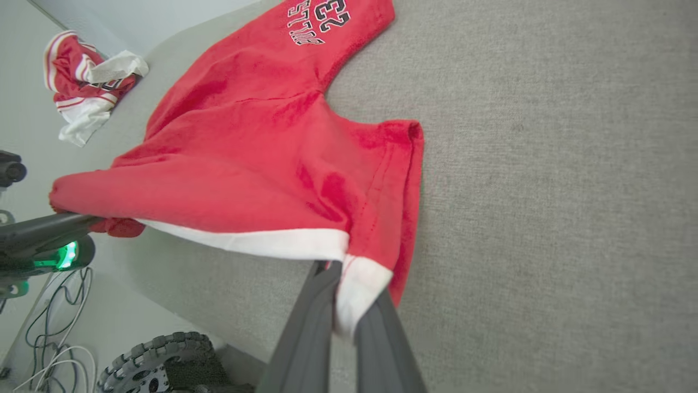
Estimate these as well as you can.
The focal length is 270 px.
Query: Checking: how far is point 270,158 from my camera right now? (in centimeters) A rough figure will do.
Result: 21 centimeters
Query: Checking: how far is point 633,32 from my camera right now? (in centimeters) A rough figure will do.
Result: 16 centimeters
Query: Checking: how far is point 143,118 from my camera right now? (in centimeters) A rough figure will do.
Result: 37 centimeters
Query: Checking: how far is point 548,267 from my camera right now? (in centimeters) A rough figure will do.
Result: 13 centimeters
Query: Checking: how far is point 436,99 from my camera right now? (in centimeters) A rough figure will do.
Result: 19 centimeters
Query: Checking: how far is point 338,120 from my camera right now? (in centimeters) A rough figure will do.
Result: 21 centimeters
